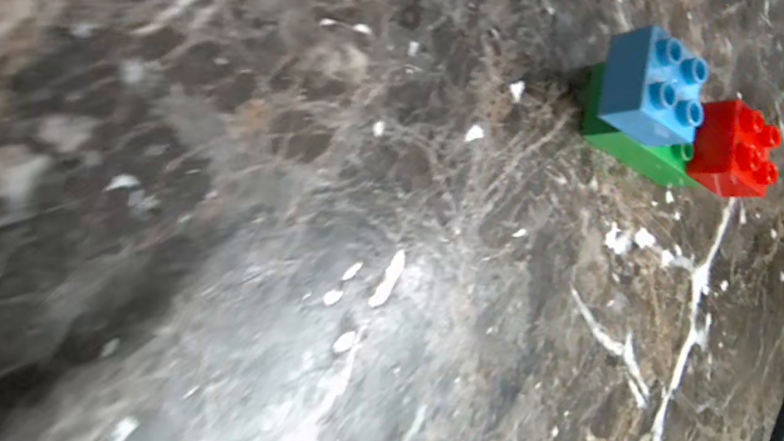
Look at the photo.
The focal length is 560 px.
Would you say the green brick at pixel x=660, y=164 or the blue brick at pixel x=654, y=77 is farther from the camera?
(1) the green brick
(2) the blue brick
1
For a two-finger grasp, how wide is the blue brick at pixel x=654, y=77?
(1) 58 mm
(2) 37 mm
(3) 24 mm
2
